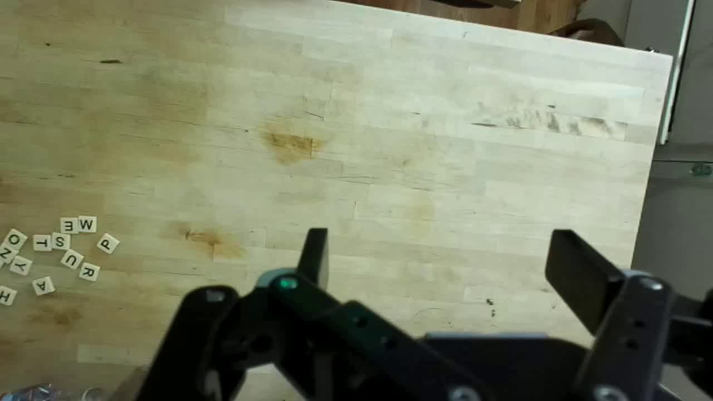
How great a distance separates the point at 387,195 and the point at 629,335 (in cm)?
42.6

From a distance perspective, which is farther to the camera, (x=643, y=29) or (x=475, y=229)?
(x=643, y=29)

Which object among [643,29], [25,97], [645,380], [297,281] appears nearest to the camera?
[645,380]

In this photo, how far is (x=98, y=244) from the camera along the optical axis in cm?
48.2

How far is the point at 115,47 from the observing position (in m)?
0.461

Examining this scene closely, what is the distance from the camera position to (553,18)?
4.545 ft

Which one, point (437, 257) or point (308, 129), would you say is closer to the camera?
point (308, 129)

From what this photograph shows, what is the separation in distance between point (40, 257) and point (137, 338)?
5.75 inches

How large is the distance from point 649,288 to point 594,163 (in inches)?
18.94

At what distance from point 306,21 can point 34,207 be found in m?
0.381

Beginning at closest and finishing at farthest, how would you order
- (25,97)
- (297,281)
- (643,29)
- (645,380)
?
1. (645,380)
2. (297,281)
3. (25,97)
4. (643,29)

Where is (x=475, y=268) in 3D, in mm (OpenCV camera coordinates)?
(151, 87, 534)

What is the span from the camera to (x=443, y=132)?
19.96 inches

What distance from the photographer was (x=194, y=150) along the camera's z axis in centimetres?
48.2

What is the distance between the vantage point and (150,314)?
0.501 m

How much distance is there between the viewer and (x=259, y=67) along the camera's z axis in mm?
478

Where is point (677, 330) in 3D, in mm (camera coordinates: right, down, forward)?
(86, 35, 111)

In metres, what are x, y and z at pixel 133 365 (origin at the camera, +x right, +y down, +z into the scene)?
(-0.280, 0.202, 0.507)

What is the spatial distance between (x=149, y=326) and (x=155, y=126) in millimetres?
244

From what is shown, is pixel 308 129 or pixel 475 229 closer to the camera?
pixel 308 129

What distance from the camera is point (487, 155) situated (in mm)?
516

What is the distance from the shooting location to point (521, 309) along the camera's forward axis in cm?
54.7

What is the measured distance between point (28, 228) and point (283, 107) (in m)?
0.327
